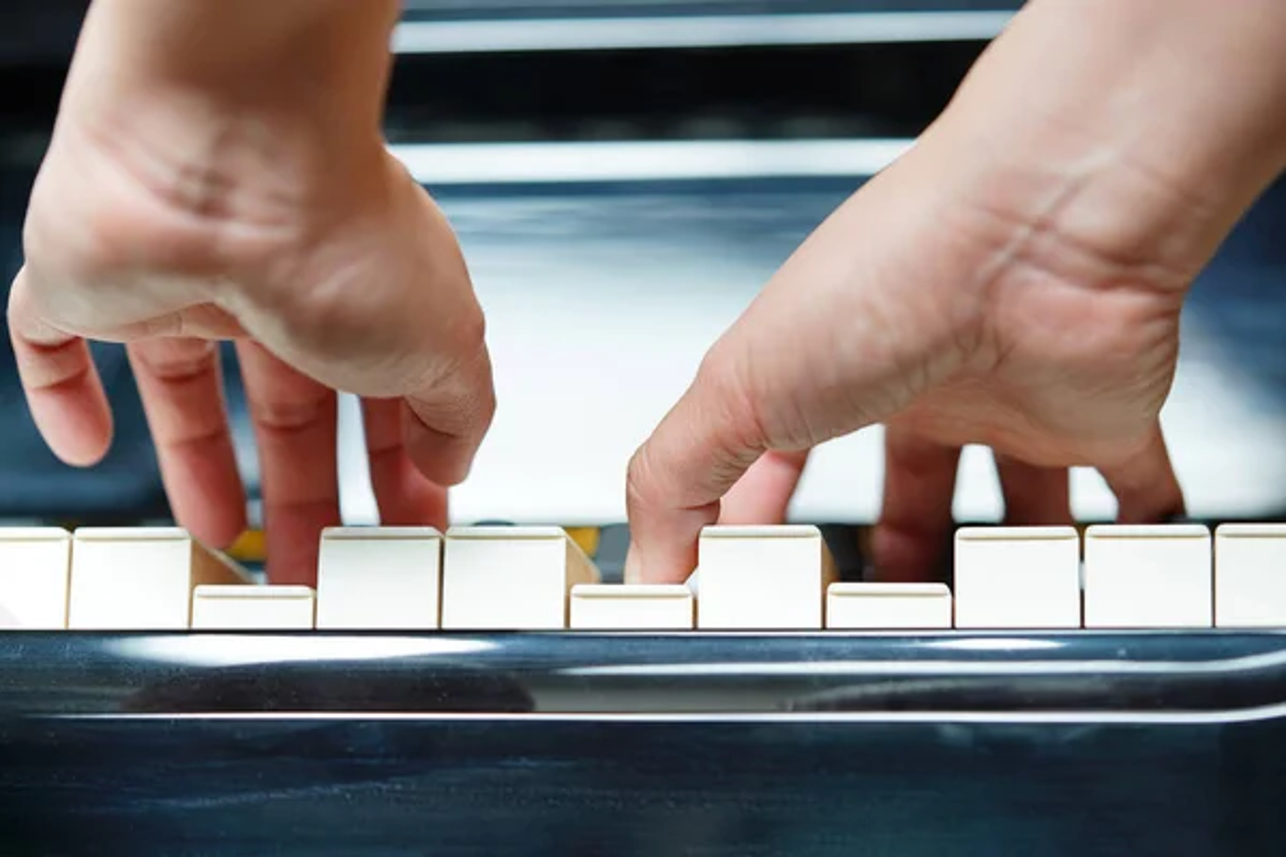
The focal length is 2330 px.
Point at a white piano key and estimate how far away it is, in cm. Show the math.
Location: (140, 577)
Edges: (71, 585), (238, 568)
Span in the image = sqrt((238 - 71)^2 + (585 - 568)^2) = 168 px
Physical span ≈ 3.1 cm
Depth = focal length * physical span / span in the image = 2330 * 3.1 / 168 = 43.0 cm
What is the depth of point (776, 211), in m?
0.568
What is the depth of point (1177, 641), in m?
0.399
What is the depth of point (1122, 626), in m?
0.410
